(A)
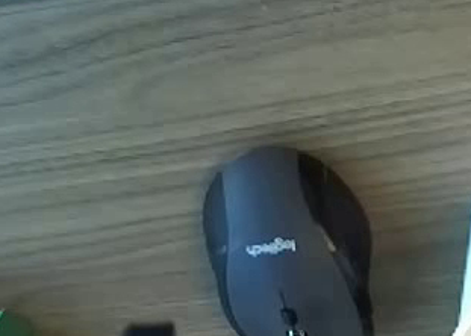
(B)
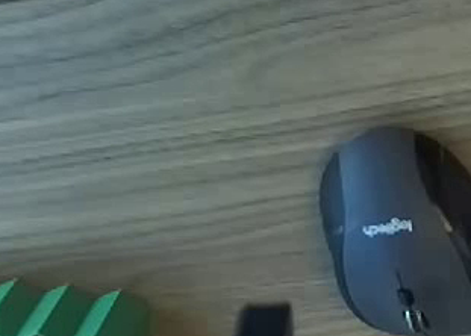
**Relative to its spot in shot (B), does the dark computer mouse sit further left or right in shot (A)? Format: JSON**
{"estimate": "left"}

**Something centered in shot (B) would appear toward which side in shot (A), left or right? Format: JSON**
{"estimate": "left"}

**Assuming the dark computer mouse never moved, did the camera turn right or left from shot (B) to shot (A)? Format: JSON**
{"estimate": "right"}

